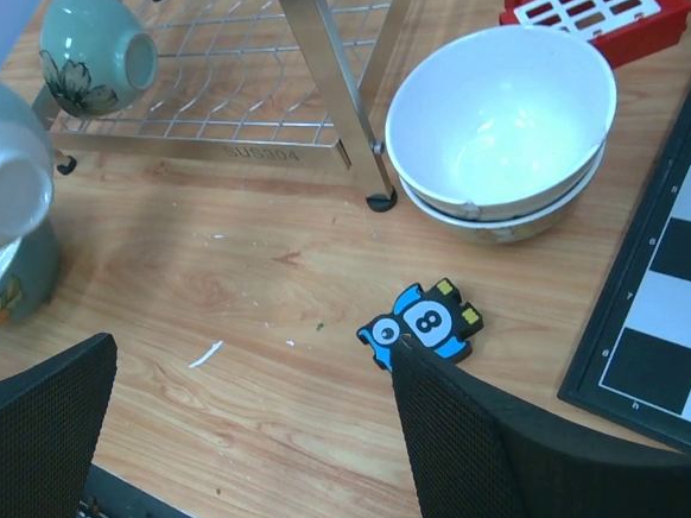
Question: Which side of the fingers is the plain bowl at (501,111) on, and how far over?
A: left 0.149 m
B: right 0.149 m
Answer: B: right 0.149 m

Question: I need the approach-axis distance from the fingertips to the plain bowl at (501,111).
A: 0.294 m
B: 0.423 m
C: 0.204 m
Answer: C: 0.204 m

